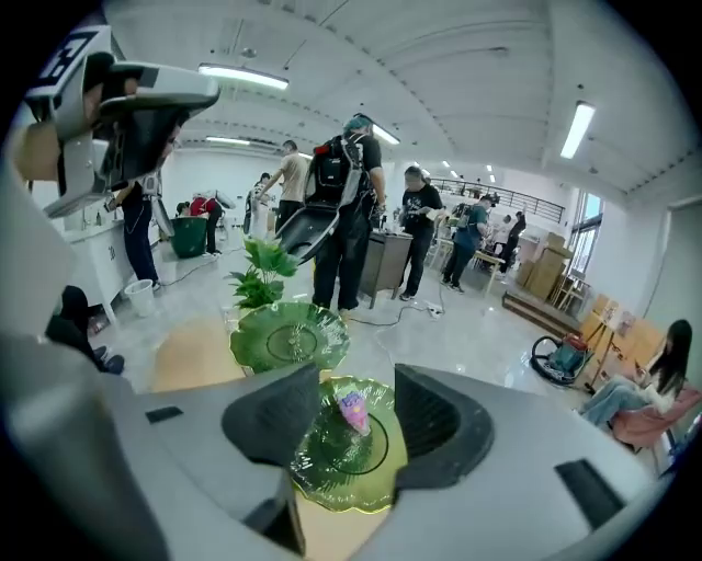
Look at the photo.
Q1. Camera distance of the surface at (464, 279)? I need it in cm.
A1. The camera is 329.2 cm from the surface at (464, 279).

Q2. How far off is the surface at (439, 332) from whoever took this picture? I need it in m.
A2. Its depth is about 1.521 m.

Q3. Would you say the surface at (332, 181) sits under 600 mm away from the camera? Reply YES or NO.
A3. NO

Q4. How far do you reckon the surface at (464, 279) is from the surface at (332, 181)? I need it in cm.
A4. They're about 353.7 cm apart.

